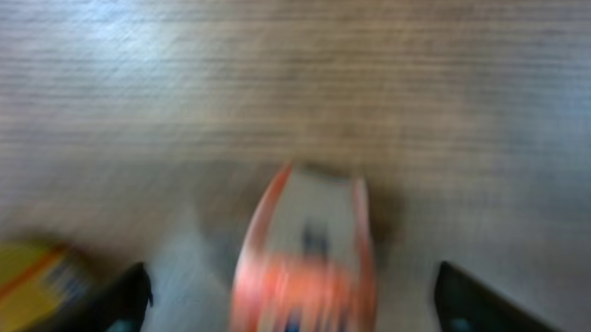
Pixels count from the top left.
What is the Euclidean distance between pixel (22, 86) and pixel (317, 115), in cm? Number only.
9.4
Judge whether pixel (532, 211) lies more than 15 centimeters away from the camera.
no
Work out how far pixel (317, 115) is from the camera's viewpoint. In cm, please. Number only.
9.9
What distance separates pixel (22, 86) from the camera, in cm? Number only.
10.5
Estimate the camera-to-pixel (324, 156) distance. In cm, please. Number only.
10.3
